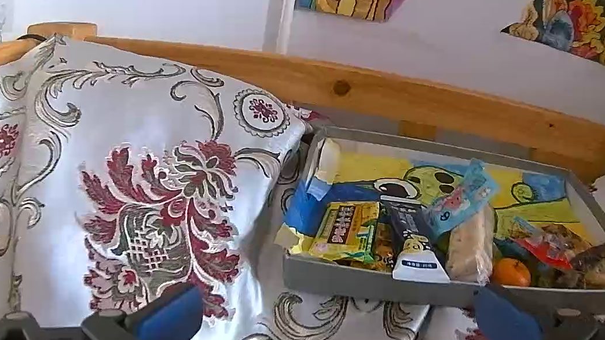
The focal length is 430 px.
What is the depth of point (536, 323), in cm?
9.7
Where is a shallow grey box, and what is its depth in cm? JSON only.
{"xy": [305, 273], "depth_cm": 33.9}
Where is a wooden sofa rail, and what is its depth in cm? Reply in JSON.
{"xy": [459, 106], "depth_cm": 53.3}
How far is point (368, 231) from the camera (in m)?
0.38
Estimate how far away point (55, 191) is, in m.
0.27
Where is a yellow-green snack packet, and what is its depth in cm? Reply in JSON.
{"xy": [347, 229], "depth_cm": 38.7}
